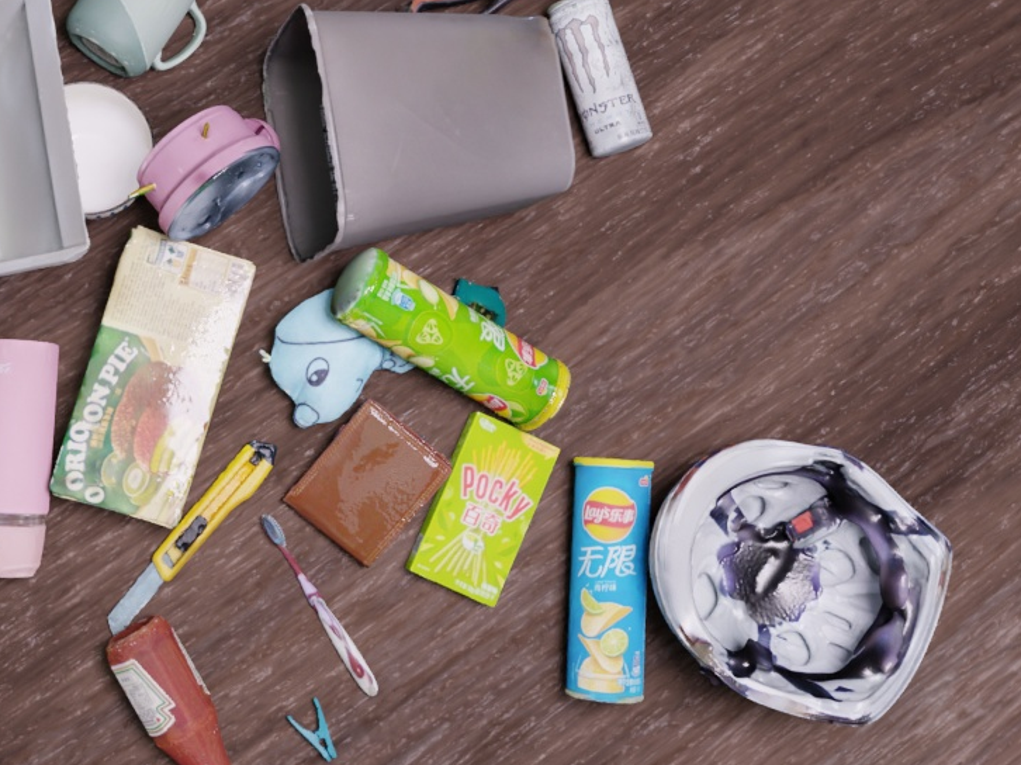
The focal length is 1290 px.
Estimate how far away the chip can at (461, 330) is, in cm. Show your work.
Edges: (340, 274), (561, 406)
Actual size across the view ≈ 22.3 cm
Size in the image = √((561 − 340)² + (406 − 274)²) = 257 px
Depth = focal length × actual size ÷ size in the image = 1290 × 22.3 ÷ 257 = 111.9 cm
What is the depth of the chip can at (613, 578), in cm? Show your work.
Edges: (613, 458), (604, 702)
Actual size across the view ≈ 21.8 cm
Size in the image = √((613 − 604)² + (702 − 458)²) = 244 px
Depth = focal length × actual size ÷ size in the image = 1290 × 21.8 ÷ 244 = 115.3 cm
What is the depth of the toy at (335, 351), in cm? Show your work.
Edges: (295, 425), (397, 356)
Actual size across the view ≈ 11.0 cm
Size in the image = √((397 − 295)² + (425 − 356)²) = 123 px
Depth = focal length × actual size ÷ size in the image = 1290 × 11.0 ÷ 123 = 115.4 cm
